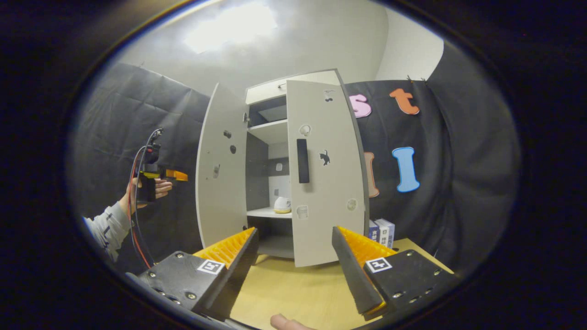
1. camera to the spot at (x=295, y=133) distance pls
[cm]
46.4
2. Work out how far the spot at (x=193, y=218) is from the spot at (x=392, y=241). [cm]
114.1
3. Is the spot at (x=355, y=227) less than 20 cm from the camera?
no
